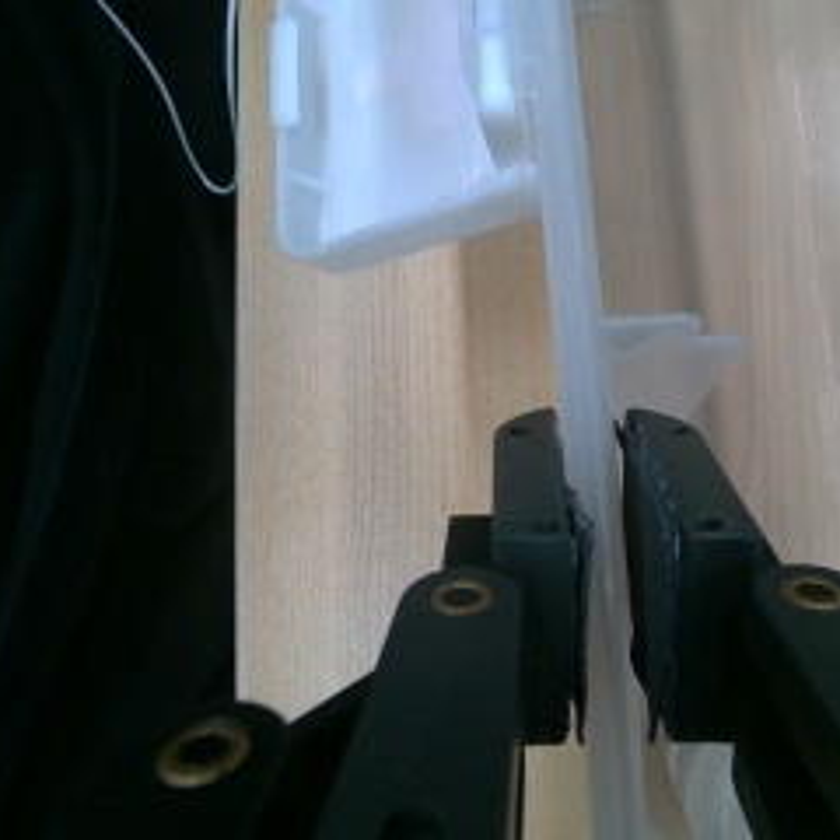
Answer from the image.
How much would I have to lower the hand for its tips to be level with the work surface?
Approximately 71 mm
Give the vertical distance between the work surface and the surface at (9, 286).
Approximately 0 mm
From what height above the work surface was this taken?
Approximately 183 mm
